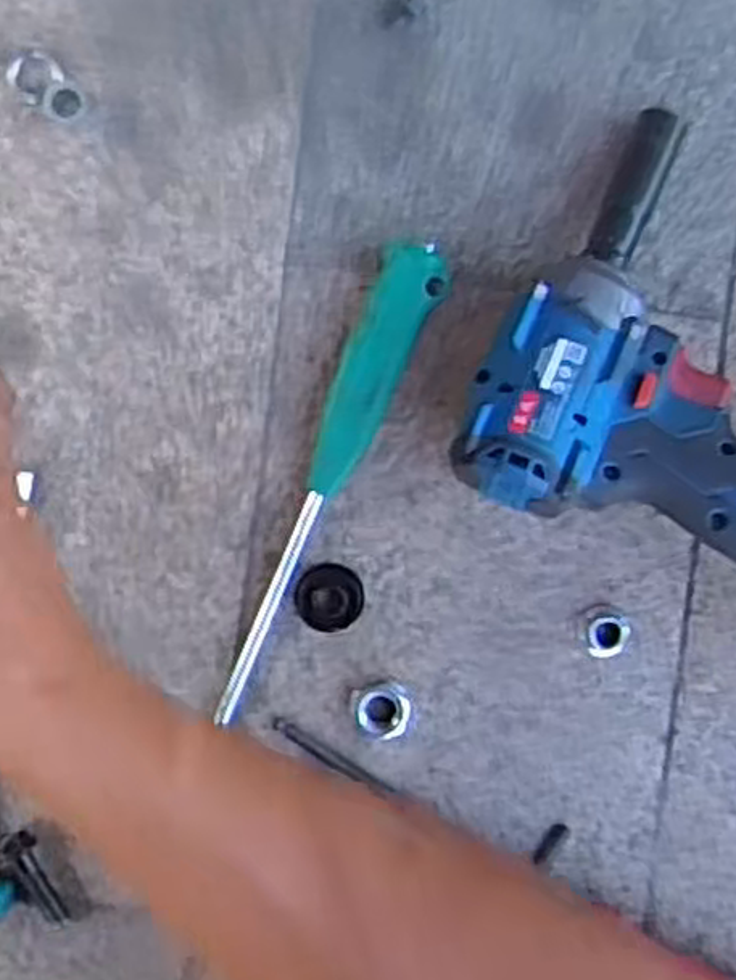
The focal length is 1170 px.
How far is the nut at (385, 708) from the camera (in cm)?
53.0
